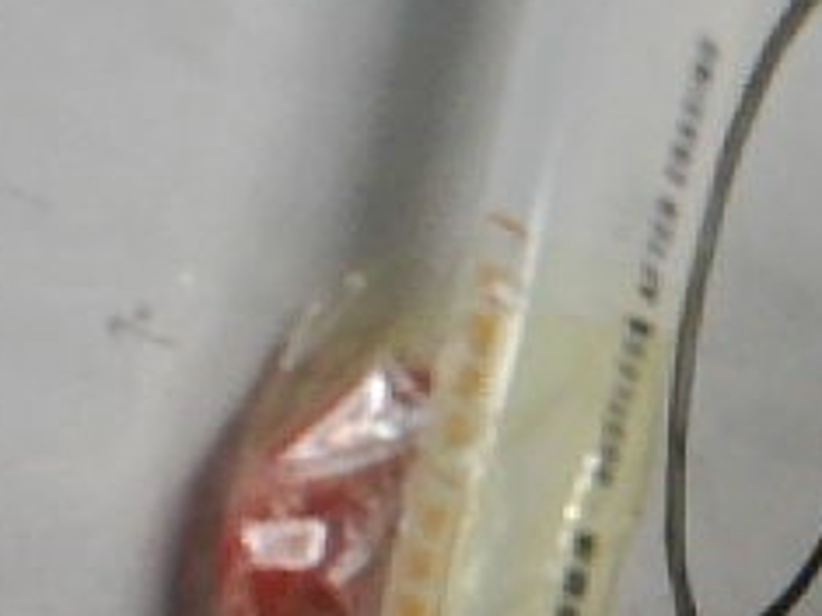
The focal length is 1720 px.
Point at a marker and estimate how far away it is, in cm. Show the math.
Location: (526, 484)
Endpoints: (414, 462), (635, 515)
Apparent span = √((635 - 414)² + (515 - 462)²) = 227 px
Physical span ≈ 1.5 cm
Distance = focal length · physical span / apparent span = 1720 · 1.5 / 227 = 11.4 cm
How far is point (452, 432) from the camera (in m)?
0.115
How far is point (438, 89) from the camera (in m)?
0.133
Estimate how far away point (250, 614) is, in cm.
12.7
